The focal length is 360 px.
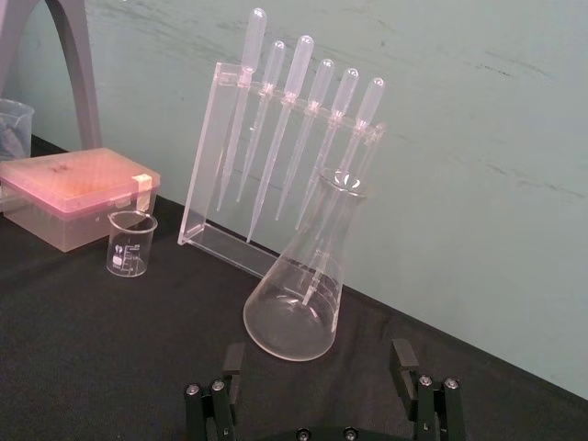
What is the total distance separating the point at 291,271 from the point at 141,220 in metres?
0.149

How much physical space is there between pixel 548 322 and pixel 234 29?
741 mm

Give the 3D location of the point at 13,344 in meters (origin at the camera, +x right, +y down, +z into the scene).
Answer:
(-0.187, 0.078, 0.236)

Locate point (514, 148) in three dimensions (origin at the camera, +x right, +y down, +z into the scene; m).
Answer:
(0.328, -0.118, 0.542)

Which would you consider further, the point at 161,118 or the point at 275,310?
the point at 161,118

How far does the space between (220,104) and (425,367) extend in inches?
12.49

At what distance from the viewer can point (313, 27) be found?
0.583 metres

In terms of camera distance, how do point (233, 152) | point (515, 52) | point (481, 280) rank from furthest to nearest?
1. point (481, 280)
2. point (515, 52)
3. point (233, 152)

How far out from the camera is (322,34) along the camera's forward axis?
0.583 meters

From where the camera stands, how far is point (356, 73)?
30.0 centimetres

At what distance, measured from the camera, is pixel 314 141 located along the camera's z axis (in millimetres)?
537

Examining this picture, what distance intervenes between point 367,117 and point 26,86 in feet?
2.836

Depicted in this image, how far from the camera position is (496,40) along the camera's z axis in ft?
1.659

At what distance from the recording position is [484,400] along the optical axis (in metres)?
0.334

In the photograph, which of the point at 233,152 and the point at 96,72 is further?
the point at 96,72

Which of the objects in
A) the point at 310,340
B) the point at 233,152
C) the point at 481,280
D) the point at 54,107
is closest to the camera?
the point at 310,340

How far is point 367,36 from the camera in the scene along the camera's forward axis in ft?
1.844

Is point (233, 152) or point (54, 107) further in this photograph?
point (54, 107)

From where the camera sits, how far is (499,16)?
49.5 cm

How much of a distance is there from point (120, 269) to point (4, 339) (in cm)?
9.6

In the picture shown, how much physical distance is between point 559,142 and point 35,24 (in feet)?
3.278

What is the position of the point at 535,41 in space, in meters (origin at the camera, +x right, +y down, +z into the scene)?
(0.326, -0.254, 0.492)

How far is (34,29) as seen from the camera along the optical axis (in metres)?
0.750
